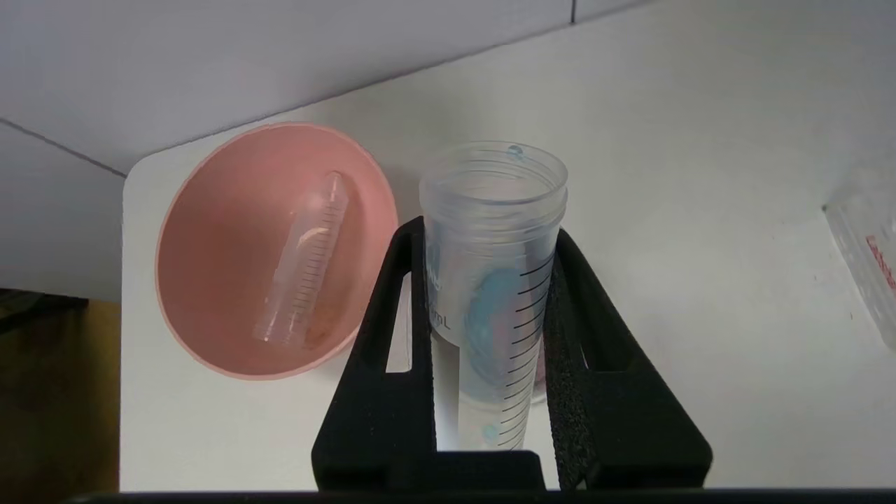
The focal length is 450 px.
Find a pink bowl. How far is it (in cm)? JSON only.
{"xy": [238, 200], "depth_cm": 30.2}
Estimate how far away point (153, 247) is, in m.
0.368
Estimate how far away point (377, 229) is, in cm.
30.5
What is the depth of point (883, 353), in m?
0.249
